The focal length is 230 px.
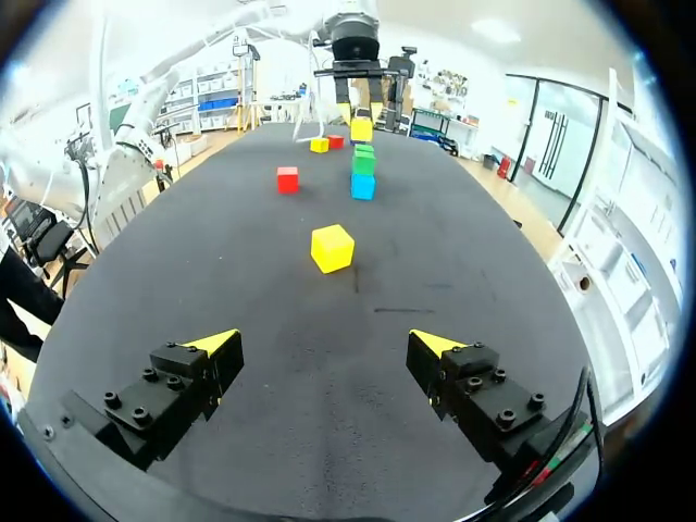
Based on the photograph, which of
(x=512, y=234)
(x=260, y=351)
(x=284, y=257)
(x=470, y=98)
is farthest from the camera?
(x=470, y=98)

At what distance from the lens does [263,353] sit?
14.9cm

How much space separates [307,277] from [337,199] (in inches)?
6.15

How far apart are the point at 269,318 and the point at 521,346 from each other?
0.238m

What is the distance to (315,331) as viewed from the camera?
16.9cm

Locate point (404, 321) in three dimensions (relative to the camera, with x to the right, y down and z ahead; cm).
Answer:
(5.9, 5.7, 18.0)

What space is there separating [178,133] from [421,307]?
5.852 meters

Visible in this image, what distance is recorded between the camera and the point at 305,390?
13.2 centimetres

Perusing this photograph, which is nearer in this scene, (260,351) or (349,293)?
(260,351)

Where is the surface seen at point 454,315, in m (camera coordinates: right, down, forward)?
(0.110, 0.057, 0.185)

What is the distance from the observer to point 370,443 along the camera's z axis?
105 millimetres

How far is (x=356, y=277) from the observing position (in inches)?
8.43

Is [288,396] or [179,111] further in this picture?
[179,111]

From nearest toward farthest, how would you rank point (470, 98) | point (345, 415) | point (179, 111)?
point (345, 415) < point (179, 111) < point (470, 98)

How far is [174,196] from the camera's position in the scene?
1.030 ft

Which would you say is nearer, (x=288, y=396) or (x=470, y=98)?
(x=288, y=396)

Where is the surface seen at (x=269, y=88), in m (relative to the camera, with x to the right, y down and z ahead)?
(-1.249, -3.198, 3.487)

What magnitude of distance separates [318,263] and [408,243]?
11.2 cm

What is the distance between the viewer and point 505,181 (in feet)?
10.122

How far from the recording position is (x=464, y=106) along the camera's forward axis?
10.375 feet

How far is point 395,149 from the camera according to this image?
1.909 feet

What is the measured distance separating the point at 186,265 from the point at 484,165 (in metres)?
4.826

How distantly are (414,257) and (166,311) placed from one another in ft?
0.840
